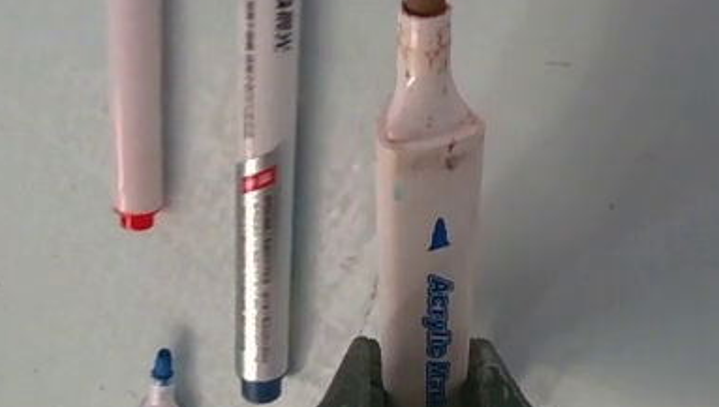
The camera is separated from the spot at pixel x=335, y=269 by 15.8 centimetres.
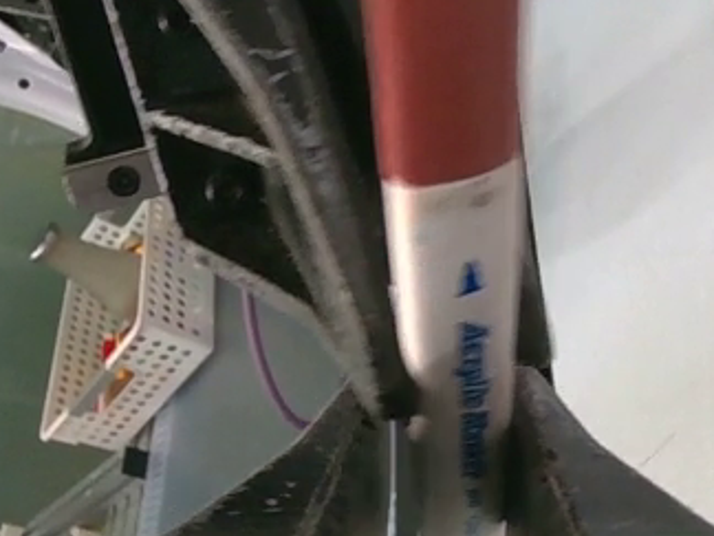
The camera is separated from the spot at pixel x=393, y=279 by 11.2 centimetres.
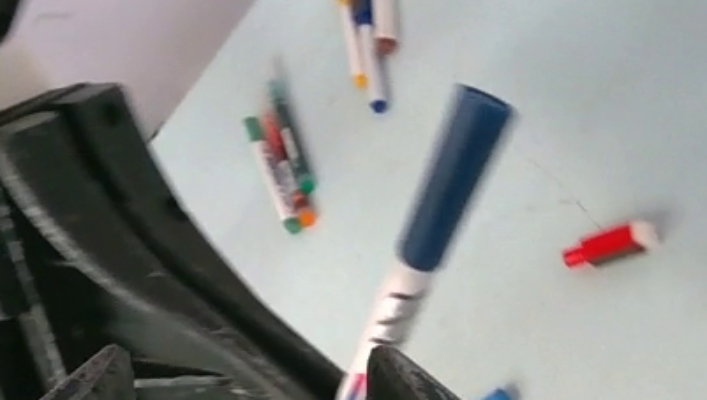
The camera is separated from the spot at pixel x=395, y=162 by 48.3 centimetres.
